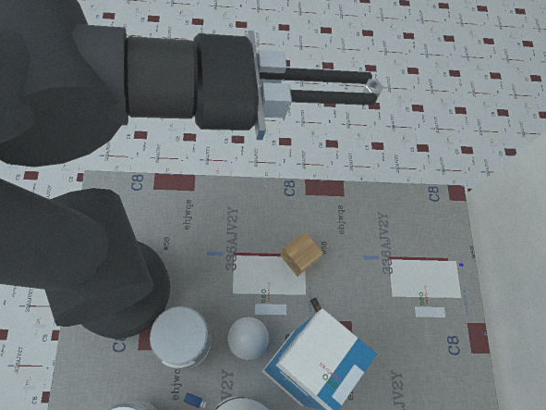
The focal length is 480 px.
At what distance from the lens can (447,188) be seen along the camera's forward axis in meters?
0.818

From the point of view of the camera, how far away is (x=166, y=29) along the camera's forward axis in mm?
1929

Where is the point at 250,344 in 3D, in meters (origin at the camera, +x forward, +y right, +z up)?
(0.644, -0.030, -0.185)

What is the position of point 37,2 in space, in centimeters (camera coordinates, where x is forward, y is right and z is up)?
(36.1, -17.7, 15.2)

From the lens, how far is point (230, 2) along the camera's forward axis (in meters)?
2.009

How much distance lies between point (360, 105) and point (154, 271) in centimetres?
139.6

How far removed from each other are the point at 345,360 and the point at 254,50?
31.0 centimetres

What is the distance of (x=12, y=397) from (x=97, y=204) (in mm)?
1214

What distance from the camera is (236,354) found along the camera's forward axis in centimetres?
65.5

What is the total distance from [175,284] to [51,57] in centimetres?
43.5

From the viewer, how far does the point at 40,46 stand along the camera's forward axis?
1.124ft

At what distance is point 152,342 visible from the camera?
591 millimetres

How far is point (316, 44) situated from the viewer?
197.5 cm

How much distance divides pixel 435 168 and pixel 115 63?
64.22 inches

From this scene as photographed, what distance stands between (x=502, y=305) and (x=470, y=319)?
6.4 cm

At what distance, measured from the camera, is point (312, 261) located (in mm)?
706

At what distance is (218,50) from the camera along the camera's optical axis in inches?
16.19

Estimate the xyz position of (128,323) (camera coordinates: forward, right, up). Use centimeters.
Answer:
(65.7, -19.6, -16.1)
